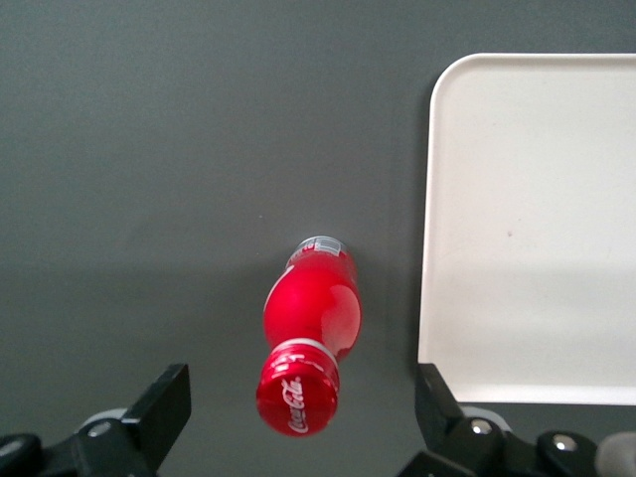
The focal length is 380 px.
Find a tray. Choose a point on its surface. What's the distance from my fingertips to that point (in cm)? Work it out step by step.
Where the fingertips would meet: pixel (298, 370), depth: about 15.5 cm
Tray: pixel (528, 219), depth: about 29.9 cm
Ahead = object depth - fingertip depth = 29.9 - 15.5 = 14.4 cm
Right of the fingertips: about 17.1 cm
Down from the fingertips: about -6.9 cm
Distance = sqrt(ahead^2 + right^2 + down^2) = sqrt(14.4^2 + 17.1^2 + (-6.9)^2) = 23.4 cm
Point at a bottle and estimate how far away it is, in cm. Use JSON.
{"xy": [310, 318], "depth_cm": 17.1}
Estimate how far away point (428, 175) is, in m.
0.293
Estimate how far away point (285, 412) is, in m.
0.134
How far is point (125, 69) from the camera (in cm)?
28.9
